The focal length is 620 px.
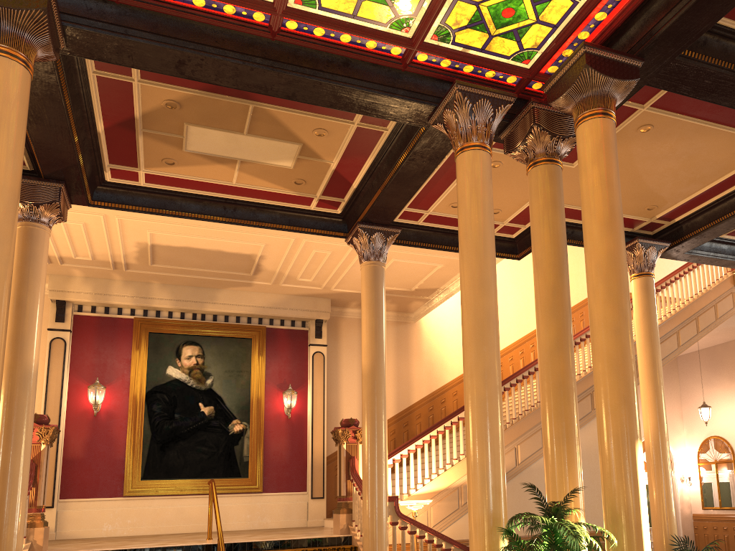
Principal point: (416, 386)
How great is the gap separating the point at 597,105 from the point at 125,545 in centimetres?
794

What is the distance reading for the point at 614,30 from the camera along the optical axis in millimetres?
5622

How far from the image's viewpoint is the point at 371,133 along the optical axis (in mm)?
7200

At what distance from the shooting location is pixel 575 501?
574cm

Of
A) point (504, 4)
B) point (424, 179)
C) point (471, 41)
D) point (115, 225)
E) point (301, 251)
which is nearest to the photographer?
point (504, 4)

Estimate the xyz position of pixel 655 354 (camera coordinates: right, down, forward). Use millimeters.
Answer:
(3656, -499, 9563)

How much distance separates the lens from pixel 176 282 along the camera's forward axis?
476 inches

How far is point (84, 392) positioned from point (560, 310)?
9493 mm

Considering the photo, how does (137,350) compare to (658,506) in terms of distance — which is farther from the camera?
(137,350)

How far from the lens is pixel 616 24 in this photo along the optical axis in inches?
218

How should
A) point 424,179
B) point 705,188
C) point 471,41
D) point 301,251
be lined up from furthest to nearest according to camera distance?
1. point 301,251
2. point 705,188
3. point 424,179
4. point 471,41

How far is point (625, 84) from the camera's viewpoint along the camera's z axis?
5606mm

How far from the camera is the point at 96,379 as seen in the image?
37.9ft

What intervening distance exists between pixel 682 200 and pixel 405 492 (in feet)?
19.7

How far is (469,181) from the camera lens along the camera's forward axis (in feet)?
19.5

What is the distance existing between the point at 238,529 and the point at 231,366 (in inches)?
129

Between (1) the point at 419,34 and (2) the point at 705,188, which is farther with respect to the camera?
(2) the point at 705,188

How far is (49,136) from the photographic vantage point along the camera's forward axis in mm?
6518

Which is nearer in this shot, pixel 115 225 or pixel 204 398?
pixel 115 225

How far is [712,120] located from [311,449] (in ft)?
29.9

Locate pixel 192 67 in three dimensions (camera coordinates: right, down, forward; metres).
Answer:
(-2.04, -2.84, 5.56)

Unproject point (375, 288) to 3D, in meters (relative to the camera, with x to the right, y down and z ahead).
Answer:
(-0.60, -1.40, 8.85)

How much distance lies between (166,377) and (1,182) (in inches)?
321
